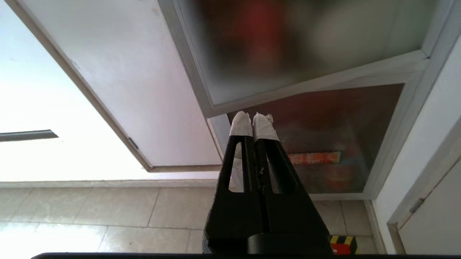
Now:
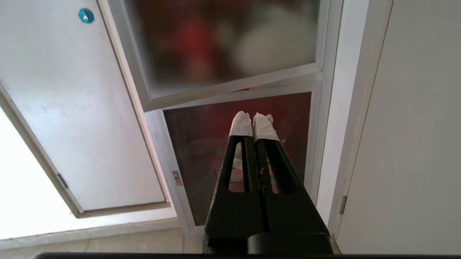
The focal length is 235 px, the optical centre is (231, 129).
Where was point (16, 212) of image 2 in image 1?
[102, 164]
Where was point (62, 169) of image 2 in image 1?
[132, 134]
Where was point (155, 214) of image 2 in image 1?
[214, 174]
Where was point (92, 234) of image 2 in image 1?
[161, 184]
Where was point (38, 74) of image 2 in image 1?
[100, 53]
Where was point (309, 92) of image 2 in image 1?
[401, 84]
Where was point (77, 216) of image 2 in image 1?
[148, 170]
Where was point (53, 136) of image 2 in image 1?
[121, 108]
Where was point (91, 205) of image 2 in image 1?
[159, 162]
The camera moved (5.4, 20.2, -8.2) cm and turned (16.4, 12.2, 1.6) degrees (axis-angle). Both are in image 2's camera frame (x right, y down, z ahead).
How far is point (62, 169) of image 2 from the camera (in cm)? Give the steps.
In image 1: (132, 134)
Lens distortion: small
Corrected for the turn = (132, 134) rotated by (-16.4, -12.2, -1.6) degrees = (59, 213)
Disparity in y = 213 − 169 = 44 px
Pixels from centre = 213 − 129 = 84 px
Depth = (focal length × move down − pixels from centre × move ahead) ÷ disparity = (235 × 20.2 − 84 × (-8.2)) ÷ 44 = (4747 − (-688.8)) ÷ 44 = 5435.8 ÷ 44 = 123.5 cm
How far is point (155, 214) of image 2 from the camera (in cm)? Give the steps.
In image 1: (214, 174)
Lens distortion: small
Corrected for the turn = (214, 174) rotated by (-16.4, -12.2, -1.6) degrees = (160, 255)
Disparity in y = 255 − 214 = 41 px
Pixels from centre = 255 − 129 = 126 px
Depth = (focal length × move down − pixels from centre × move ahead) ÷ disparity = (235 × 20.2 − 126 × (-8.2)) ÷ 41 = (4747 − (-1033.2)) ÷ 41 = 5780.2 ÷ 41 = 141.0 cm
